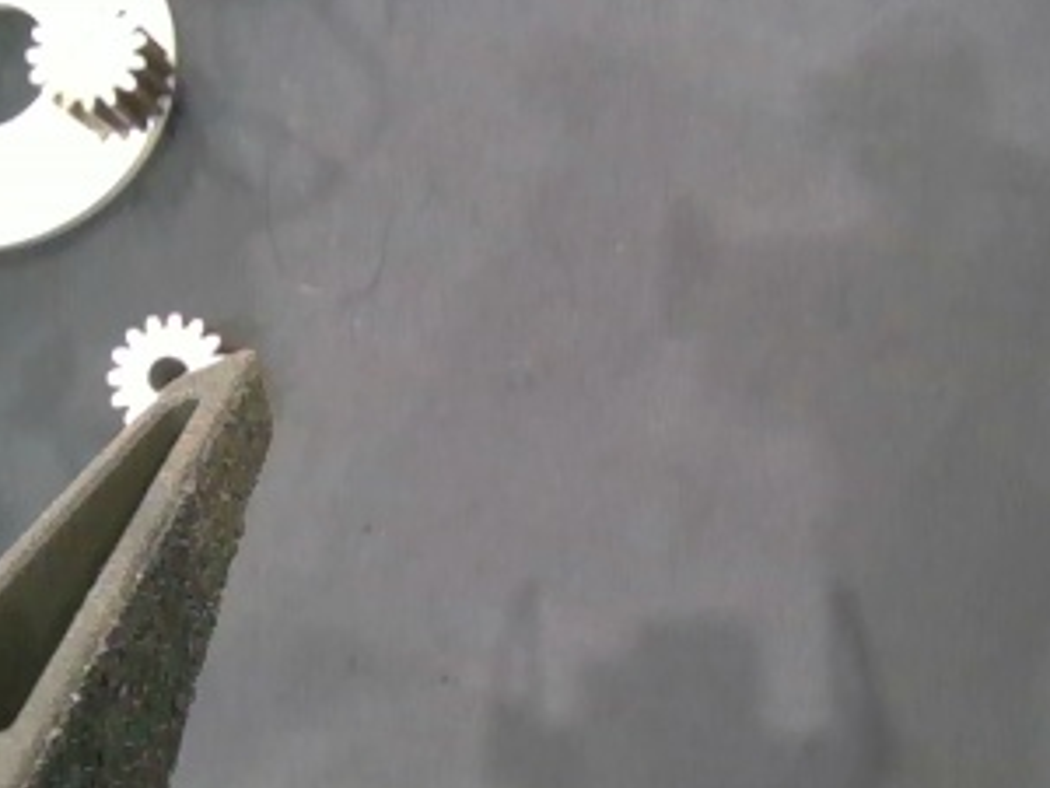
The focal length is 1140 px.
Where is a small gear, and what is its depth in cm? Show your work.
Location: (152, 348)
Edges: (112, 390), (200, 327)
Apparent span = √((200 - 112)² + (390 - 327)²) = 108 px
Actual span ≈ 3.6 cm
Depth = focal length · actual span / apparent span = 1140 · 3.6 / 108 = 38.0 cm
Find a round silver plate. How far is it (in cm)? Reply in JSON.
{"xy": [36, 173], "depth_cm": 41.0}
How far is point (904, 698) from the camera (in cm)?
37.7
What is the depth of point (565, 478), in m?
0.393
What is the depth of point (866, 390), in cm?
39.0
